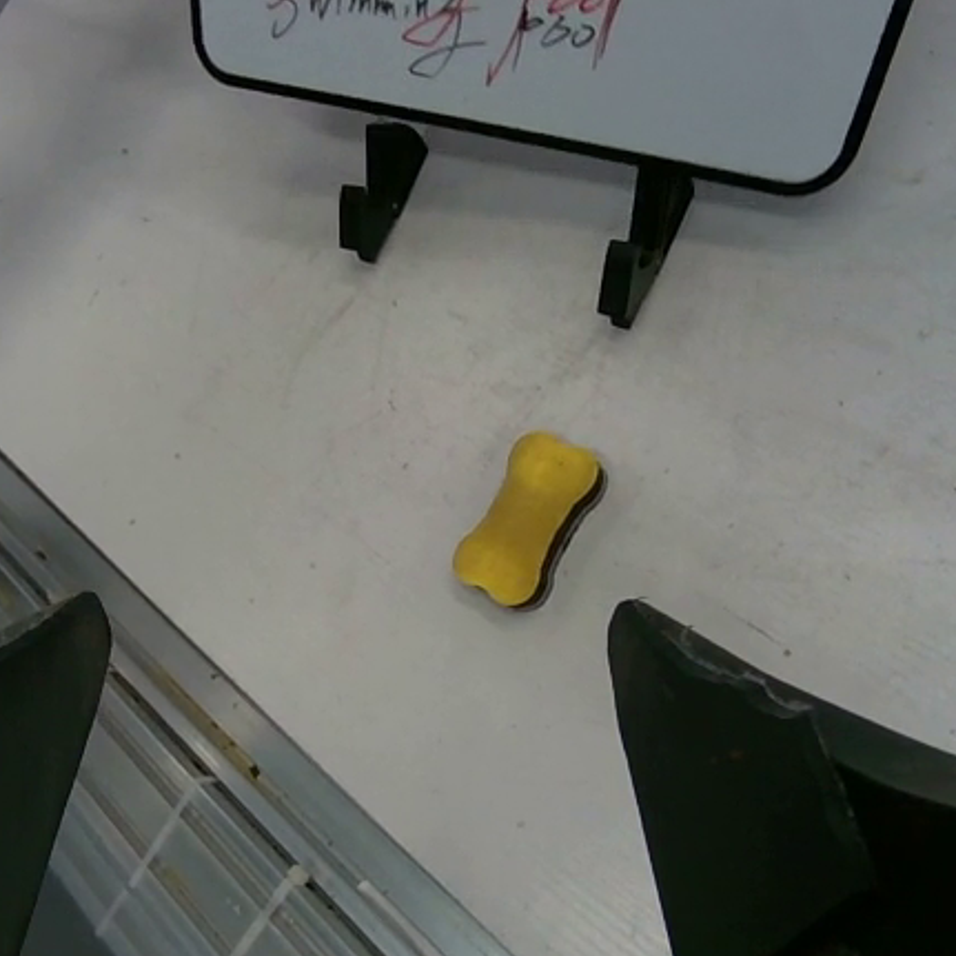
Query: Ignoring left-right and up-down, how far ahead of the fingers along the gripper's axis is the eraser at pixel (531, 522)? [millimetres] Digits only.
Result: 145
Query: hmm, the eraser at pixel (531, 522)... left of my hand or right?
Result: right
